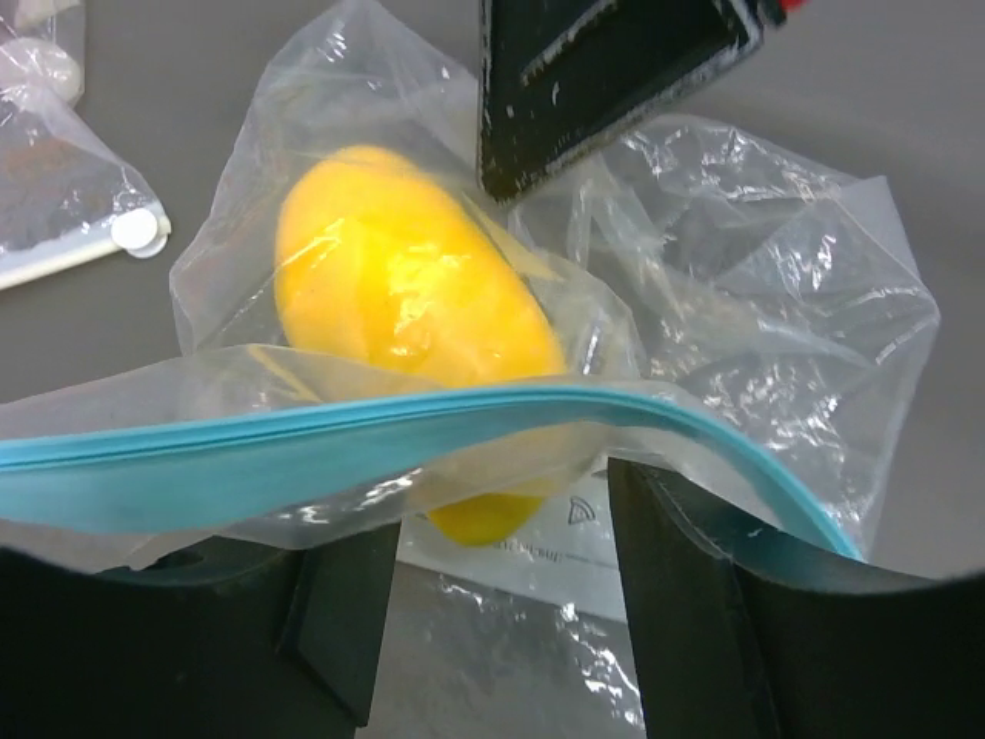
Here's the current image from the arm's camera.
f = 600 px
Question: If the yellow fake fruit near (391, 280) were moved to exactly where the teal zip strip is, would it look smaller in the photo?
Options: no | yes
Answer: no

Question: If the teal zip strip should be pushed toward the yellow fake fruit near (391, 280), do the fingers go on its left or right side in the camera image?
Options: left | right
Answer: left

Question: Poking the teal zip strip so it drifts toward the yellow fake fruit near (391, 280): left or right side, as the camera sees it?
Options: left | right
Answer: left

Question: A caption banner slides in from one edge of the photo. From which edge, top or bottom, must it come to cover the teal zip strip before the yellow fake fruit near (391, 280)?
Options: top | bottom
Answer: bottom

